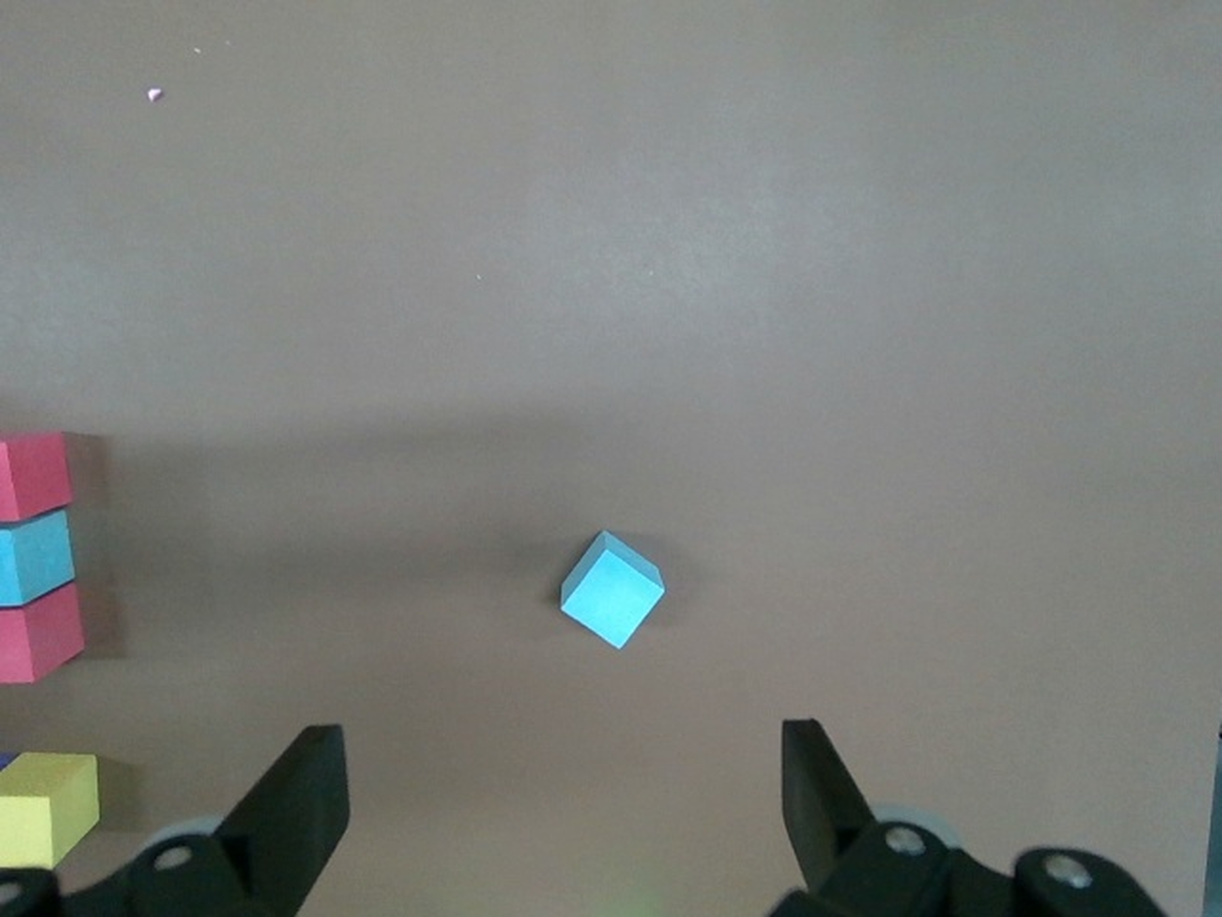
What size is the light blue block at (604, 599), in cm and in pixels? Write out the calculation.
Physical size: about 6.9 cm
Opposite edges: (585, 625), (638, 555)
Size in pixels = sqrt((638 - 585)^2 + (625 - 555)^2) = 88 px
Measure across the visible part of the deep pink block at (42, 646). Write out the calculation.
Physical size: about 6.1 cm
Opposite edges: (42, 597), (42, 675)
Size in pixels = 675 - 597 = 78 px
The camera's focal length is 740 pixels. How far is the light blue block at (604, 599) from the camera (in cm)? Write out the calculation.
Distance from the camera = focal length * physical size / size in pixels = 740 * 6.9 / 88 = 58.0 cm
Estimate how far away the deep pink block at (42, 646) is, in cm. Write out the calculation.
Distance from the camera = focal length * physical size / size in pixels = 740 * 6.1 / 78 = 57.9 cm
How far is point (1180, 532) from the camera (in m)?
0.65
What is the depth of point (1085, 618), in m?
0.66
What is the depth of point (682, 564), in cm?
63.5
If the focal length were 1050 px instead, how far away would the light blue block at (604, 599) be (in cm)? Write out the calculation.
Distance from the camera = focal length * physical size / size in pixels = 1050 * 6.9 / 88 = 82.3 cm
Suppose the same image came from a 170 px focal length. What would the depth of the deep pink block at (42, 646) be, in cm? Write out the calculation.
Distance from the camera = focal length * physical size / size in pixels = 170 * 6.1 / 78 = 13.3 cm
